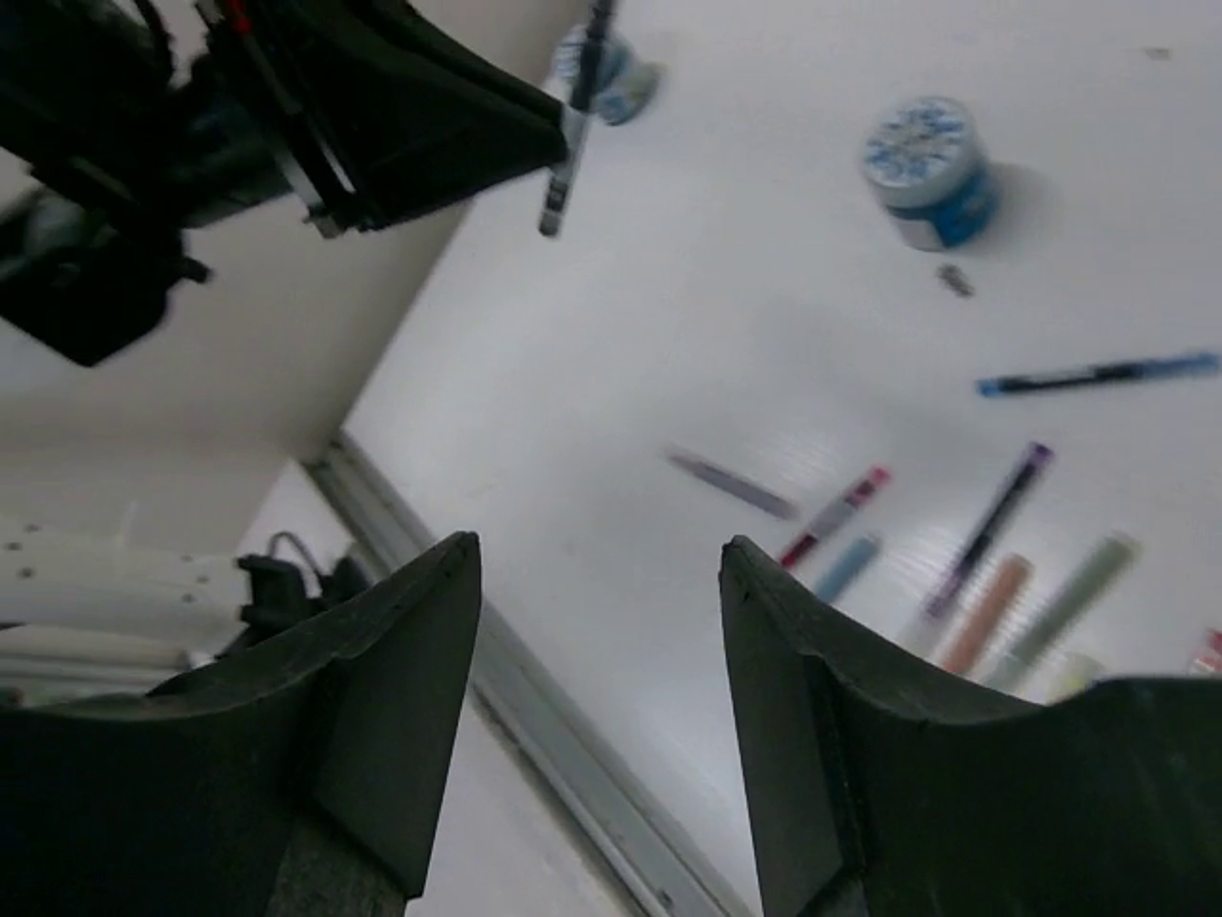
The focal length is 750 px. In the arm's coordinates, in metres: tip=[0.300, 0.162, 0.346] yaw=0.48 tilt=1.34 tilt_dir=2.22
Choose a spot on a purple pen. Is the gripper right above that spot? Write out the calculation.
Purple pen: pixel (930, 621)
Where the gripper would land: (984, 693)
Error right in the picture ≈ -0.021 m
Error up in the picture ≈ 0.039 m
Picture right, in the arm's axes = (cos(yaw), sin(yaw)) = (cos(0.48), sin(0.48)) = (0.887, 0.462)
Picture up, in the arm's axes = (-sin(yaw), cos(yaw)) = (-0.462, 0.887)
Move = error right × picture right + error up × picture up = -0.021 × (0.887, 0.462) + 0.039 × (-0.462, 0.887) = (-0.037, 0.025) m
Goal = tip + move = (0.300, 0.162) + (-0.037, 0.025) = (0.263, 0.187) m
Distance to move = √((-0.037)² + 0.025²) = 0.045 m
Lined up (within 0.02 m)? 0.045 ≥ 0.02, so no
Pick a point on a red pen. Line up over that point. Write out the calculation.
Red pen: pixel (850, 501)
Where the gripper would land: (984, 693)
Error right in the picture ≈ -0.057 m
Error up in the picture ≈ 0.118 m
Picture right, in the arm's axes = (cos(yaw), sin(yaw)) = (cos(0.48), sin(0.48)) = (0.887, 0.462)
Picture up, in the arm's axes = (-sin(yaw), cos(yaw)) = (-0.462, 0.887)
Move = error right × picture right + error up × picture up = -0.057 × (0.887, 0.462) + 0.118 × (-0.462, 0.887) = (-0.105, 0.078) m
Goal = tip + move = (0.300, 0.162) + (-0.105, 0.078) = (0.195, 0.240) m
Distance to move = √((-0.105)² + 0.078²) = 0.131 m
Lined up before moving (within 0.02 m)? 0.131 ≥ 0.02, so no
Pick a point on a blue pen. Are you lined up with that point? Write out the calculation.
Blue pen: pixel (1194, 363)
Where the gripper would land: (984, 693)
Error right in the picture ≈ 0.130 m
Error up in the picture ≈ 0.152 m
Picture right, in the arm's axes = (cos(yaw), sin(yaw)) = (cos(0.48), sin(0.48)) = (0.887, 0.462)
Picture up, in the arm's axes = (-sin(yaw), cos(yaw)) = (-0.462, 0.887)
Move = error right × picture right + error up × picture up = 0.130 × (0.887, 0.462) + 0.152 × (-0.462, 0.887) = (0.045, 0.195) m
Goal = tip + move = (0.300, 0.162) + (0.045, 0.195) = (0.345, 0.357) m
Distance to move = √(0.045² + 0.195²) = 0.200 m
Lined up (within 0.02 m)? 0.200 ≥ 0.02, so no
